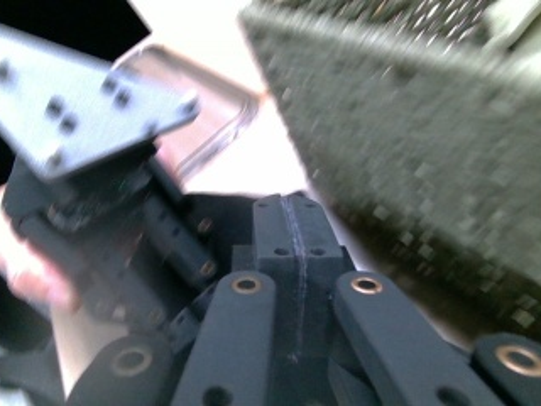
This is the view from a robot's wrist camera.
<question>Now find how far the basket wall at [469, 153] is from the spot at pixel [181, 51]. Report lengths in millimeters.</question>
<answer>409</answer>
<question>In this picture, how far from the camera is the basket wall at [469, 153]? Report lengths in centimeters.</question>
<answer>11</answer>
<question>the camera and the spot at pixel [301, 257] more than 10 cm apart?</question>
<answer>No</answer>
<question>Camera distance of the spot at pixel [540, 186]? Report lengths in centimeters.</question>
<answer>10</answer>
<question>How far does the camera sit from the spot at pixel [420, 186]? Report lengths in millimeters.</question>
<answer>139</answer>
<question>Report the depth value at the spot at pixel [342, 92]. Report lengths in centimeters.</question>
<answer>14</answer>
